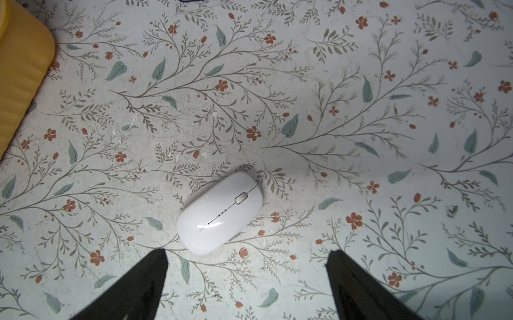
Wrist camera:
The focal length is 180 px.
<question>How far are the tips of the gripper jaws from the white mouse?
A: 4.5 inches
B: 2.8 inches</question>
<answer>A</answer>
